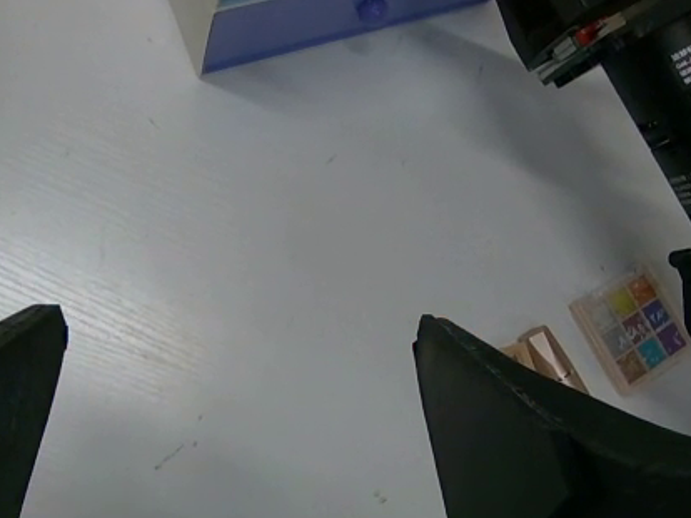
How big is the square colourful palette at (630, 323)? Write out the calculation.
True size ≈ 6.8 cm
Opposite edges: (608, 285), (659, 373)
Size in pixels = √((659 − 608)² + (373 − 285)²) = 102 px
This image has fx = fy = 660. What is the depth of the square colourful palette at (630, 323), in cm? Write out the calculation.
Distance from the camera = focal length × true size / size in pixels = 660 × 6.8 / 102 = 44.0 cm
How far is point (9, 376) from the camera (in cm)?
12.1
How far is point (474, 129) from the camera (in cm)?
45.2
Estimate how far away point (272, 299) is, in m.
0.401
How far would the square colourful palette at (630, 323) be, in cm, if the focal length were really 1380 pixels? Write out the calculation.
Distance from the camera = focal length × true size / size in pixels = 1380 × 6.8 / 102 = 92.0 cm
